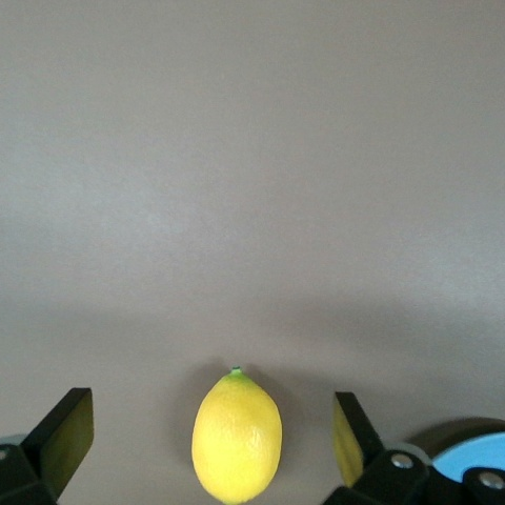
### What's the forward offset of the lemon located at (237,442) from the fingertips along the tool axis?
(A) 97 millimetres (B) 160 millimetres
(A)

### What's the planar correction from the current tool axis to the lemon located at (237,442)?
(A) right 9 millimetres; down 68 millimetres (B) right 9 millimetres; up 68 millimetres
(A)

